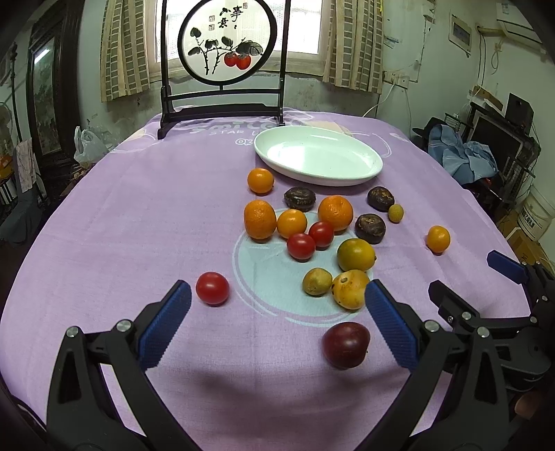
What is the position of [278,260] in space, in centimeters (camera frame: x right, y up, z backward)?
(0.1, -4.4, -22.7)

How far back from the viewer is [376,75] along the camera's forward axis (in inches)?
32.79

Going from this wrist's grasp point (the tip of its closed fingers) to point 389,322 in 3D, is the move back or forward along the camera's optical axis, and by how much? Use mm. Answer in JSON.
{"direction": "back", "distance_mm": 53}

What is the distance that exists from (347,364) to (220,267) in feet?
0.506

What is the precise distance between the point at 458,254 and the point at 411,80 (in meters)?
1.325

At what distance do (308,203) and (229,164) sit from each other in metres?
0.178

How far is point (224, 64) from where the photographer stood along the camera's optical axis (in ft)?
1.477

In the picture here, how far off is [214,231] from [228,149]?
23.2 centimetres

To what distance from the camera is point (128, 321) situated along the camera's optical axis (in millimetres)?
63

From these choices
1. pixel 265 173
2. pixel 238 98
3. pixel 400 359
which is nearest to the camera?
pixel 400 359

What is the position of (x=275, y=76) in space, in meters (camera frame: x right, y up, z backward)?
(-0.009, 0.787, -0.984)

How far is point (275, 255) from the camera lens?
232mm

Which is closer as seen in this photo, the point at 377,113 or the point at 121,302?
the point at 121,302

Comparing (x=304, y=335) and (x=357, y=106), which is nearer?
(x=304, y=335)

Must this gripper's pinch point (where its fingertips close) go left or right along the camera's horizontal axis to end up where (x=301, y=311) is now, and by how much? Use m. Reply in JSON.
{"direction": "right", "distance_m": 0.023}

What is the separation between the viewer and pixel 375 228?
0.245 m

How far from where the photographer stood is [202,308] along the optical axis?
0.177 meters

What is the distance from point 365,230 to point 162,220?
0.869ft

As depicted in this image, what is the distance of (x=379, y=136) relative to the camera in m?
0.538

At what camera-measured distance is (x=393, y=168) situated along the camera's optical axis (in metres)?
0.405

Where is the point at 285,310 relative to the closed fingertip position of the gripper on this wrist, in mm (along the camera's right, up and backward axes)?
(8, -48, -52)

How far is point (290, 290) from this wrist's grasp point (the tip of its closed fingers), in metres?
0.078

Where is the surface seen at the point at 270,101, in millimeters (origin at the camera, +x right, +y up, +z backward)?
(-42, 676, -1081)

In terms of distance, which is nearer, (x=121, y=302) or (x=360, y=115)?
(x=121, y=302)

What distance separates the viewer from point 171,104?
528 millimetres

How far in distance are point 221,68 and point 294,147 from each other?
1.039 ft

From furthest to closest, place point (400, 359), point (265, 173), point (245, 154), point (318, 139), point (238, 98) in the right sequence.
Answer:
point (238, 98) > point (318, 139) > point (245, 154) > point (265, 173) > point (400, 359)
